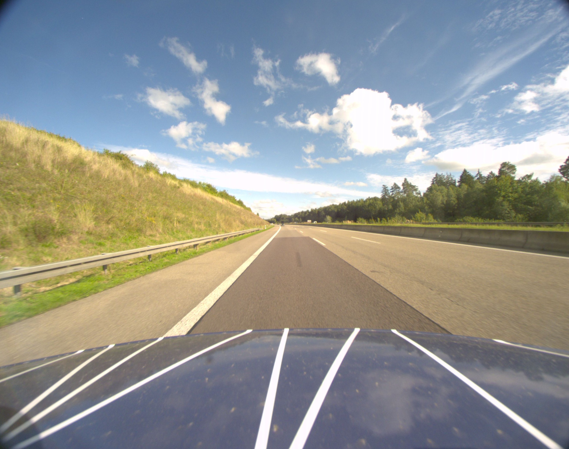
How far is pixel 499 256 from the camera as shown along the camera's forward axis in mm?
8349

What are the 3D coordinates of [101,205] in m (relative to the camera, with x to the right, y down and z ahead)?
(-11.09, -1.17, 12.81)

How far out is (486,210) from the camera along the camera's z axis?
5903 centimetres

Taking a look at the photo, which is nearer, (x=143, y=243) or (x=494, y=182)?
(x=143, y=243)

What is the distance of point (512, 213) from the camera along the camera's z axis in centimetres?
5272

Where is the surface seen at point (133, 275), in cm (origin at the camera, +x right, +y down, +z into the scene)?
(-510, 170, 709)

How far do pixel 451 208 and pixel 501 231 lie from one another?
81.4m

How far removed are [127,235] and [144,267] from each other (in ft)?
15.1

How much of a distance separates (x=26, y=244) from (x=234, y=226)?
25.0 metres

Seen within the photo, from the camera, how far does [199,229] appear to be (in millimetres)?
20019

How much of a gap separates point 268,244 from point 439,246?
10.7m

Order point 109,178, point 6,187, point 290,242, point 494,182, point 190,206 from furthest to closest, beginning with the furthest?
point 494,182 > point 190,206 > point 109,178 > point 290,242 > point 6,187

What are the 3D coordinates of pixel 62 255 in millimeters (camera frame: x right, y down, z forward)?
(-8095, 1146, 7709)

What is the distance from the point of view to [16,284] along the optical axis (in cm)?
402

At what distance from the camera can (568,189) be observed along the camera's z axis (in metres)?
49.4

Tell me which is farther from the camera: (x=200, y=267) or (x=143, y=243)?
(x=143, y=243)

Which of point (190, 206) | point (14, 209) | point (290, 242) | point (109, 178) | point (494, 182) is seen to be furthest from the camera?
point (494, 182)

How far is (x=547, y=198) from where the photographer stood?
48.5 m

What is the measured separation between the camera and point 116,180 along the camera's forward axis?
1840cm

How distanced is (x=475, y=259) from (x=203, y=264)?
10.8m

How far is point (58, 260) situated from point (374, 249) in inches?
518

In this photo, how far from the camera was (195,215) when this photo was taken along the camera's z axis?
25105 mm

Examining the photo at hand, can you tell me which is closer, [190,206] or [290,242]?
[290,242]
